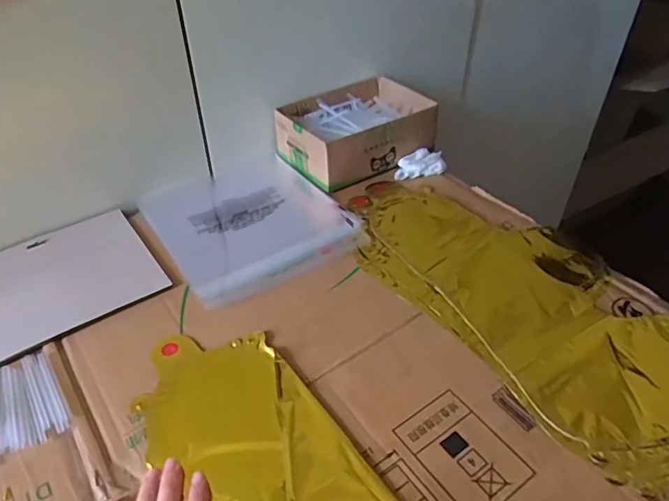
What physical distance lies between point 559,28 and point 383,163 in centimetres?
69.9

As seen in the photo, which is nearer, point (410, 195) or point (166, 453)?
point (166, 453)

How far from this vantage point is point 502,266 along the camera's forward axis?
55.3cm

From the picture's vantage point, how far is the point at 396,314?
0.52m

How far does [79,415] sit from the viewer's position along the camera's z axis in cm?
43.9

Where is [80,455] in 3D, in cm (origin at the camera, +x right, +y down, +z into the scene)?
(-20.1, 16.2, 41.3)

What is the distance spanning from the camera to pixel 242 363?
1.545 ft

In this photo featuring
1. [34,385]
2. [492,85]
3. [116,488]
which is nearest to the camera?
[116,488]

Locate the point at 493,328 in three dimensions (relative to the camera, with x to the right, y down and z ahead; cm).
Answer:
(14.8, 7.3, 50.0)

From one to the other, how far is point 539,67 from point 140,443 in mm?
1132

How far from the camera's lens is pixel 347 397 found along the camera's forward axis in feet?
1.48

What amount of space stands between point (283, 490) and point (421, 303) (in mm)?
226

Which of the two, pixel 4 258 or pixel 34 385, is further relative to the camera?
pixel 4 258

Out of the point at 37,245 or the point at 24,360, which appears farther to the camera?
the point at 37,245

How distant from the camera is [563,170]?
1.28m

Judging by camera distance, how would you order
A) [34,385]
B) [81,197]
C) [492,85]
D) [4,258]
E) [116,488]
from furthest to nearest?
[492,85] → [81,197] → [4,258] → [34,385] → [116,488]

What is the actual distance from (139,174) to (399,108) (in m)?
0.39

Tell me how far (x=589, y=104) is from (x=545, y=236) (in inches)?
28.74

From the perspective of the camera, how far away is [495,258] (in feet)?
1.84

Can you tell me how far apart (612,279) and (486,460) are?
26.6 centimetres

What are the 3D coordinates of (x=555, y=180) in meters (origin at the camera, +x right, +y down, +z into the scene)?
(0.534, -0.169, 1.297)

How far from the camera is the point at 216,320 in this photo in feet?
1.70

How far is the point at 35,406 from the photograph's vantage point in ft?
1.44
